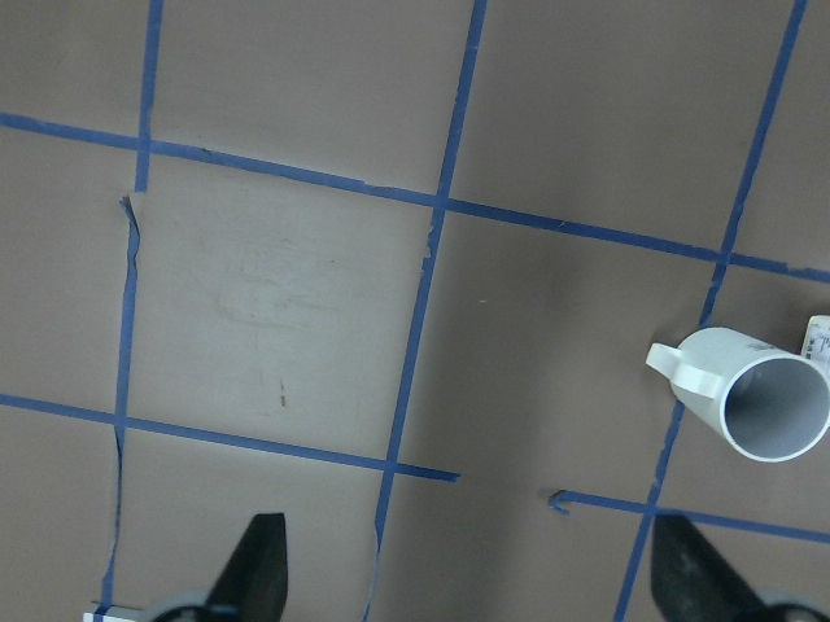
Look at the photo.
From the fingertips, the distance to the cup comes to 426 mm.
